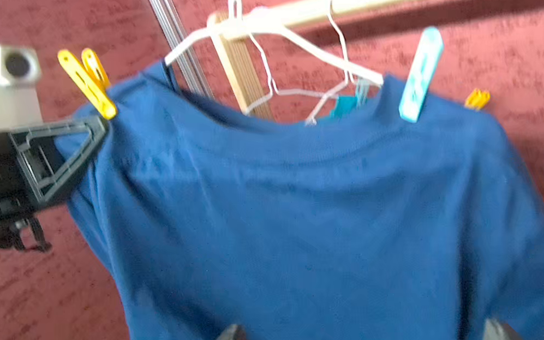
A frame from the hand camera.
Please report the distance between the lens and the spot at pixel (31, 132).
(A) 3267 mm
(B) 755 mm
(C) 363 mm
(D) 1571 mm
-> C
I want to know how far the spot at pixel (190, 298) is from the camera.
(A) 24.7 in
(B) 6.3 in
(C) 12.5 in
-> C
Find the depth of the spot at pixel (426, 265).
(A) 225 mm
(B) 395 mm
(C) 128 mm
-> A
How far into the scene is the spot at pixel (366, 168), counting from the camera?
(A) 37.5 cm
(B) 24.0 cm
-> B
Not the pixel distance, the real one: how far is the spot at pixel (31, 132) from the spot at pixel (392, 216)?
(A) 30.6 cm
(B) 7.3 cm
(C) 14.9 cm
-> A
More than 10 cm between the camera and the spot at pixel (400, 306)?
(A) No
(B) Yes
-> B
